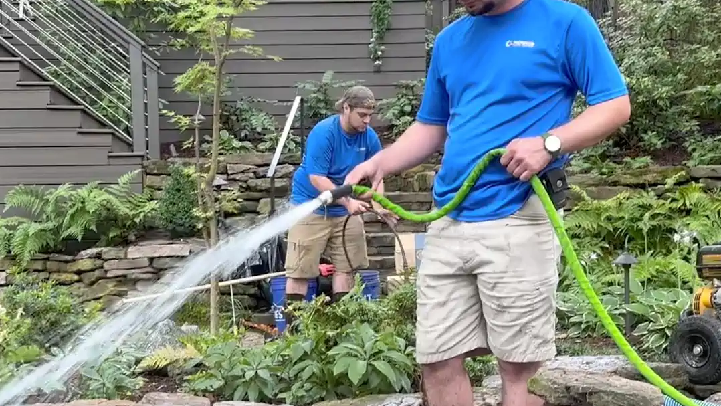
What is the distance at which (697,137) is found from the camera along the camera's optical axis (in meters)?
9.74

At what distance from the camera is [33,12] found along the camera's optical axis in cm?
1118

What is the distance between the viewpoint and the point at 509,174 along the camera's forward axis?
345cm

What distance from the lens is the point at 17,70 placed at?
10.5 meters

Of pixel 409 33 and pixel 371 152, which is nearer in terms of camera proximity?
pixel 371 152

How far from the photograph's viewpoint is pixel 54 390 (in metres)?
5.19

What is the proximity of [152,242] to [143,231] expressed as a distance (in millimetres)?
242

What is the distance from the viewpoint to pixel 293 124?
472 inches

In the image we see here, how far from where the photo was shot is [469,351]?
359 cm

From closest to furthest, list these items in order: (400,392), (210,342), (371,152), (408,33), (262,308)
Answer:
(400,392) → (210,342) → (371,152) → (262,308) → (408,33)

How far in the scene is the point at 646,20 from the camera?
10.8m

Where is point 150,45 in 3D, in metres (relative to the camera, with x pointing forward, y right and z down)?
(12.38, -2.37, -1.77)

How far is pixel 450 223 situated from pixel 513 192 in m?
0.24

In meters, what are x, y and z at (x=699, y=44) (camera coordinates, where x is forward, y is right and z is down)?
(10.47, 3.15, -1.47)

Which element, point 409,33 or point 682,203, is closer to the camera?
point 682,203

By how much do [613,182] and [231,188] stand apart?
372cm

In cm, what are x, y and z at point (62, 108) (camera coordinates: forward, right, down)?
(1055, -288, -91)

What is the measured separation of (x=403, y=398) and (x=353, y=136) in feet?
9.73

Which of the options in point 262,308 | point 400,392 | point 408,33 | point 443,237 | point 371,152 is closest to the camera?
point 443,237

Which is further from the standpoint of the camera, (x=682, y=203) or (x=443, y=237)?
(x=682, y=203)

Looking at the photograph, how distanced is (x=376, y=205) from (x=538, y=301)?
954 millimetres

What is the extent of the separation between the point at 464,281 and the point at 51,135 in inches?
306

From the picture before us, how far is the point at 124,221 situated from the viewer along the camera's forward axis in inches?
386
